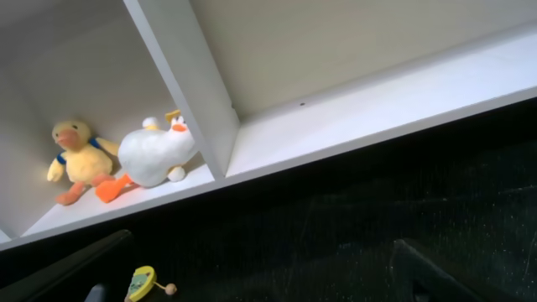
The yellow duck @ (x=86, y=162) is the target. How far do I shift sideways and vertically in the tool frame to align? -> Shift 286 mm left and 139 mm down.
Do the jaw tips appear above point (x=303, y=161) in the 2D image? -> No.
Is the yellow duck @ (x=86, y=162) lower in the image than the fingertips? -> No.
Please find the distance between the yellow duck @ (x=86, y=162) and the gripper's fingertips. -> Close to 430 mm.
